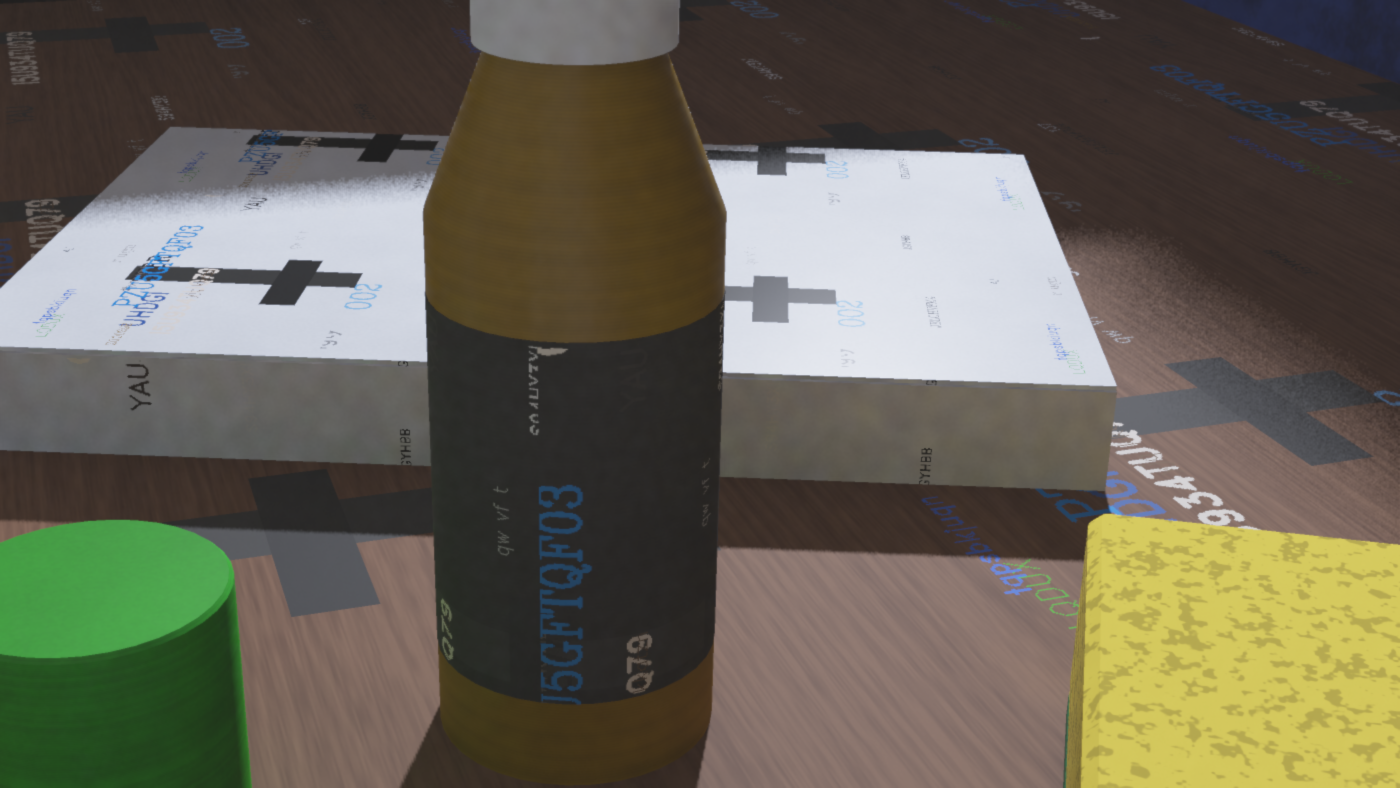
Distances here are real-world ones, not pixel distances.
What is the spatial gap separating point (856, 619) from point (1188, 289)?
20.6 centimetres

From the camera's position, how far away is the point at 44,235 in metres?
0.537

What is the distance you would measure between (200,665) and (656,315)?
3.12 inches

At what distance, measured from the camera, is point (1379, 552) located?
0.300 meters

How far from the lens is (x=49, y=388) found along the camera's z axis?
15.95 inches

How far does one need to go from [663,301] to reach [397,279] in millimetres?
180

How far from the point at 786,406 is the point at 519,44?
0.149m

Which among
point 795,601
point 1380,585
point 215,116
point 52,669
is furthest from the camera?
point 215,116

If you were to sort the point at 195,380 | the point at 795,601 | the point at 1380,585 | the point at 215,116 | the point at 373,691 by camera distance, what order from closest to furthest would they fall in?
the point at 1380,585 → the point at 373,691 → the point at 795,601 → the point at 195,380 → the point at 215,116

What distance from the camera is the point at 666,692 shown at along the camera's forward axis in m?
0.305

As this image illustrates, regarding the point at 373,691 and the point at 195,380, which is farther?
the point at 195,380

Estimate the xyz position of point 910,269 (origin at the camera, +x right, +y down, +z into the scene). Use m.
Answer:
(0.050, -0.029, 0.459)

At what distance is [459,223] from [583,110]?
0.96 inches

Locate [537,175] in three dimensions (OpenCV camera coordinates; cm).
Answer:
(-2.3, -3.0, 27.0)

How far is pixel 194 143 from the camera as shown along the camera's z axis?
0.540 m

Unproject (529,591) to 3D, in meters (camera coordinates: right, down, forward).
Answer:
(-0.026, 0.030, 0.292)

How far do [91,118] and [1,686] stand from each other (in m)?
0.430

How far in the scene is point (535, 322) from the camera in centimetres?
27.4

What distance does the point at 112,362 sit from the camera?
40.2cm

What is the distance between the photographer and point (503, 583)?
29.3cm

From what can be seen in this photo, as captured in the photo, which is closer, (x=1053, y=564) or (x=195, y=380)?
(x=1053, y=564)

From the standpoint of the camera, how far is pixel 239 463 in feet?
1.339

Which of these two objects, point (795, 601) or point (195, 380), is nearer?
point (795, 601)
